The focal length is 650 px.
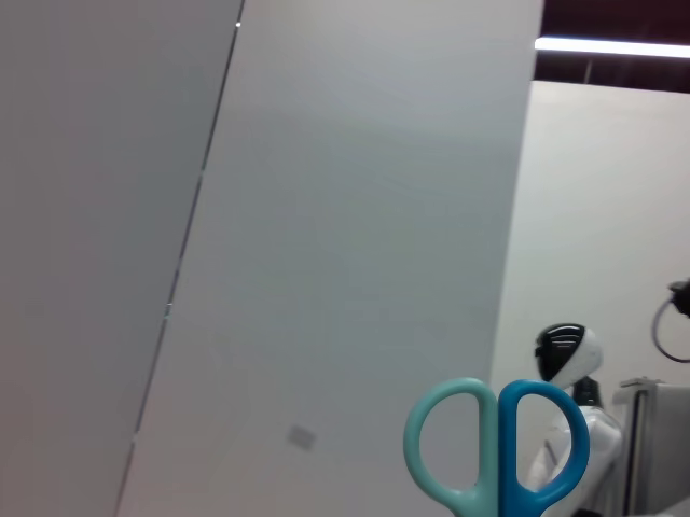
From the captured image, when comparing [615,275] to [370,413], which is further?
[615,275]

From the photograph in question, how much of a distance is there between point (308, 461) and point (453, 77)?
50.6cm

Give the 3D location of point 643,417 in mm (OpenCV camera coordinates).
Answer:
(864, 444, 1878)

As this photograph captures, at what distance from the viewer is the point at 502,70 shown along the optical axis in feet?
2.742

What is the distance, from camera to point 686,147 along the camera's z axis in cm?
279.4

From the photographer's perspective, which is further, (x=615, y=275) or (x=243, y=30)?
(x=615, y=275)

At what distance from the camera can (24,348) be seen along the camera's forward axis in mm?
572

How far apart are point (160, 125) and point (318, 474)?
17.11 inches

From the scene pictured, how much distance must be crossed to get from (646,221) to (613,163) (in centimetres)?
28.2

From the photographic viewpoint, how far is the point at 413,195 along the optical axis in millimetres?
812

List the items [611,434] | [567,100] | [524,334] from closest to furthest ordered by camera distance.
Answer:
[611,434] → [524,334] → [567,100]

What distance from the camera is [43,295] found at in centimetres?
58.7

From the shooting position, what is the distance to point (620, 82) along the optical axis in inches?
155.84

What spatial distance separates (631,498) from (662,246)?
3.945 ft

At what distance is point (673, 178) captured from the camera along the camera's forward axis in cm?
274.1

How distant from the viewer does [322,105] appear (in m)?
0.851

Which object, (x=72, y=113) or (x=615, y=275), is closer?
(x=72, y=113)

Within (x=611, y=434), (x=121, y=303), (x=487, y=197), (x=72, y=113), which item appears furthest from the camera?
(x=611, y=434)

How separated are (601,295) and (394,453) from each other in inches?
84.65

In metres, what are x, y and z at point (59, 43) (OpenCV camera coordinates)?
(-0.237, -0.186, 0.565)

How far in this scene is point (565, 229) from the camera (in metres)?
2.744

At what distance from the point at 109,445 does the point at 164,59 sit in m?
0.432

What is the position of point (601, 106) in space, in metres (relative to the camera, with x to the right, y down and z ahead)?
(1.220, -0.721, 3.074)
